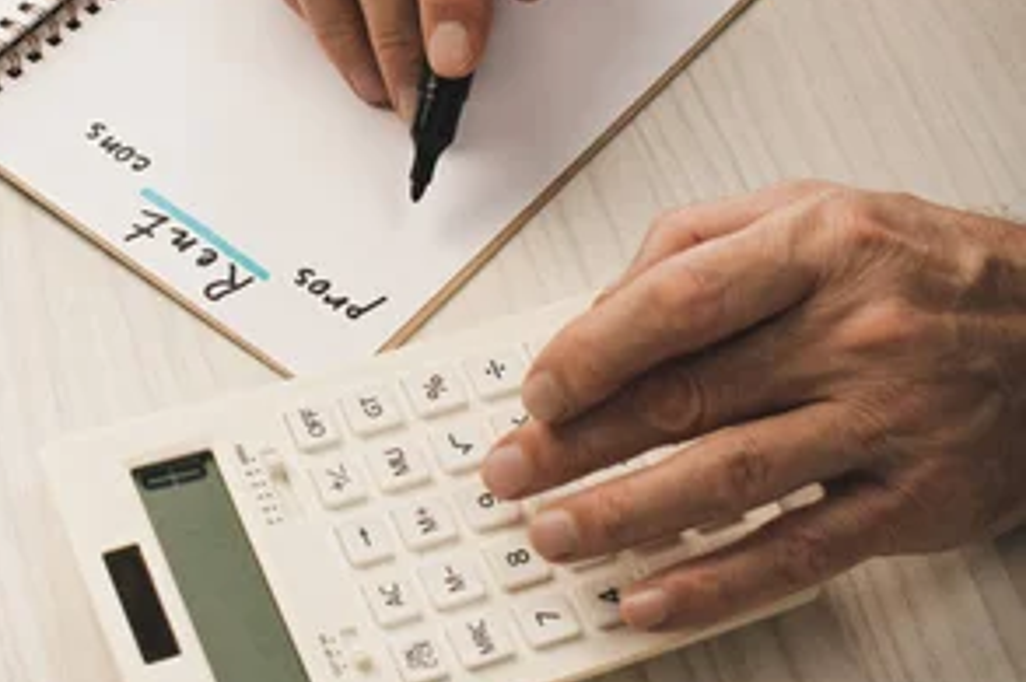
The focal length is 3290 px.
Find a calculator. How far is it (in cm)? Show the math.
Location: (341, 561)
Opposite edges: (89, 582), (775, 512)
Apparent span = sqrt((775 - 89)**2 + (582 - 512)**2) = 690 px
Physical span ~ 14.1 cm
Depth = focal length * physical span / apparent span = 3290 * 14.1 / 690 = 67.2 cm
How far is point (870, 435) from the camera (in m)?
0.681
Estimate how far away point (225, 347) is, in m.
0.713
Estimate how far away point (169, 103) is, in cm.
75.3
